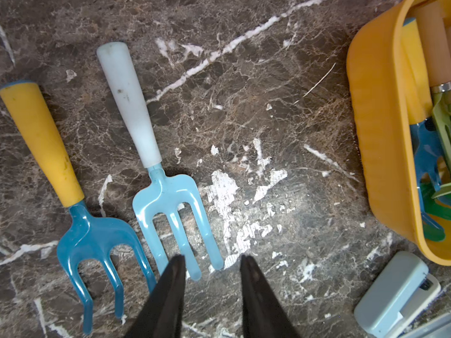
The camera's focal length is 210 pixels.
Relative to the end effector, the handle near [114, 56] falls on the left.
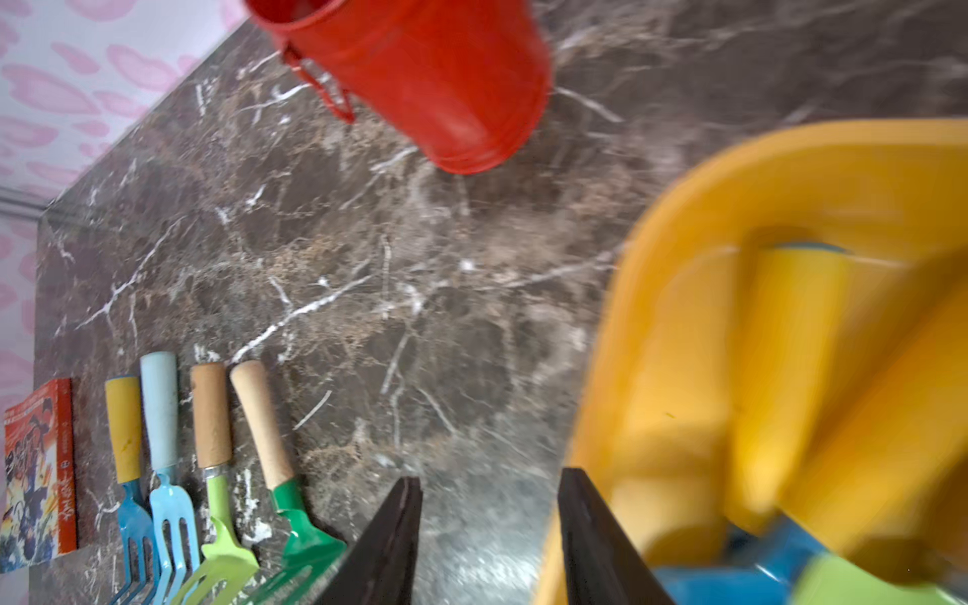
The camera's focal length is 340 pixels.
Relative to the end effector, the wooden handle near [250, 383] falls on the left.
